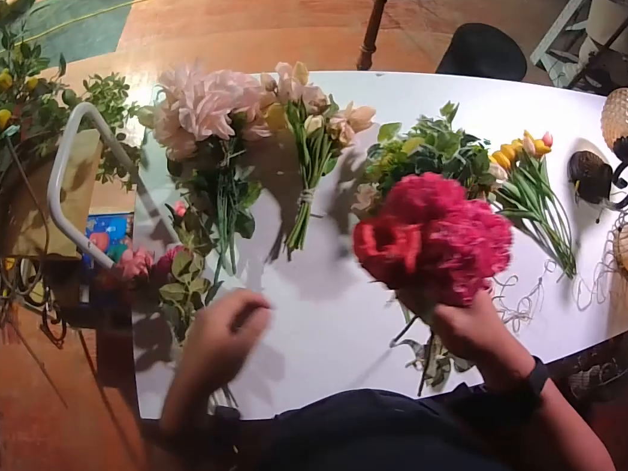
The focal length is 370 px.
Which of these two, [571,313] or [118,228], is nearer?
[571,313]

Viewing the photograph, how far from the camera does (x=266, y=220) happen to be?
66.4 cm

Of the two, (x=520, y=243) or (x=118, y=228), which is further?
(x=118, y=228)

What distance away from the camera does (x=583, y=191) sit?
716mm

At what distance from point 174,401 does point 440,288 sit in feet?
0.932

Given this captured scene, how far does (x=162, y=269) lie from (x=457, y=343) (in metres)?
0.487

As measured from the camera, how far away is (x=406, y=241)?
0.257m

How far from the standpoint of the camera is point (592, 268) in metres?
0.671

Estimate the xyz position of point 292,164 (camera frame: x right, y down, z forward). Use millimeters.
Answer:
(-41, -133, 690)

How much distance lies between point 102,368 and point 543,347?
4.601 feet

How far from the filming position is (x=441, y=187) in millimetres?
272

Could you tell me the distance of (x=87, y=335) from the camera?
1.314 m

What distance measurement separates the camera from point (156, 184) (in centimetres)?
66.7

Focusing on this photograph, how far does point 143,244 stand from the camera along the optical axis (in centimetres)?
62.2

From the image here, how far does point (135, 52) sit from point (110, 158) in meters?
1.430

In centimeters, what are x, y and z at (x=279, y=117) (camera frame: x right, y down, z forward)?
(-6.9, -22.4, 67.9)

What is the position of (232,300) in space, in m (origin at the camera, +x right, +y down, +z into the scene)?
(-0.087, 0.069, 0.384)

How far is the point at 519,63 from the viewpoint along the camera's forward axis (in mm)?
1233

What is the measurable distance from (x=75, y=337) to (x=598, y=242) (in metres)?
1.842

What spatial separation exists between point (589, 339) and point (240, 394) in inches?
28.64
